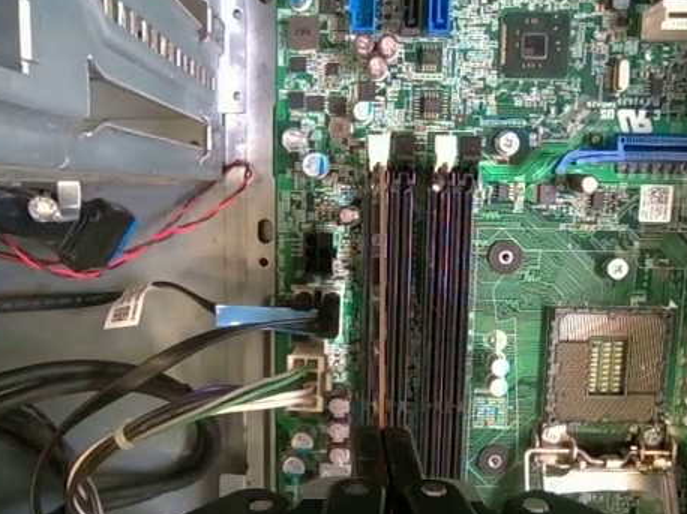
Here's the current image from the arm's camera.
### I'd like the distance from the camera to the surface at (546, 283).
208 millimeters

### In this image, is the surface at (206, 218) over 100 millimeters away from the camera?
Yep

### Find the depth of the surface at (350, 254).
205 millimeters

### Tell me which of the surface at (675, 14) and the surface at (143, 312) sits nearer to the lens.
The surface at (675, 14)

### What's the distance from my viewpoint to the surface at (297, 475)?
210 millimeters

